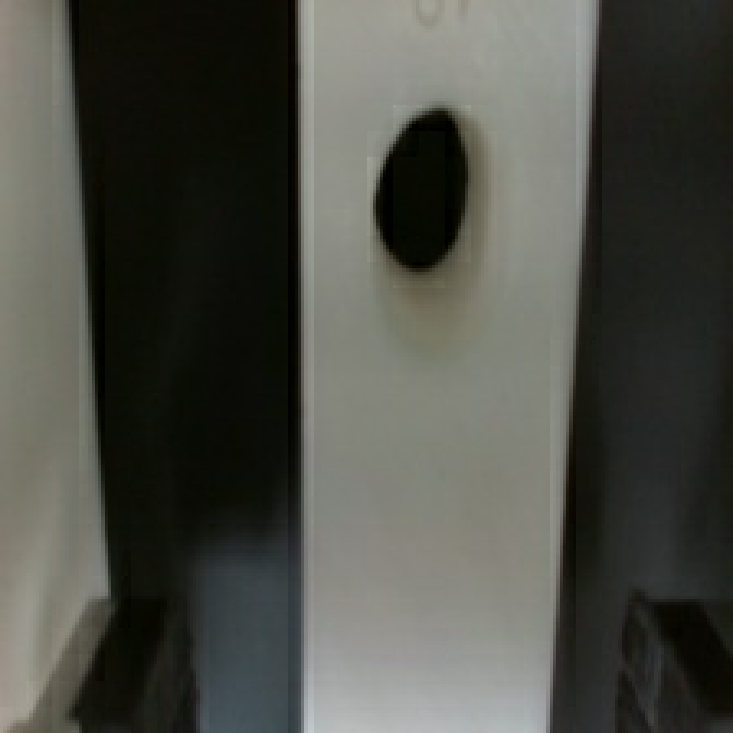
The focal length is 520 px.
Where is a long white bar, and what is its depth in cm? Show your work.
Pixel: (436, 407)
Edges: (305, 366), (571, 366)
Apparent size = 571 - 305 = 266 px
Actual size ≈ 3.0 cm
Depth = focal length · actual size / apparent size = 520 · 3.0 / 266 = 5.9 cm
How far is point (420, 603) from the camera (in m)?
0.063
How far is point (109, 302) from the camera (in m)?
0.088
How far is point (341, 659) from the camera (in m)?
0.064
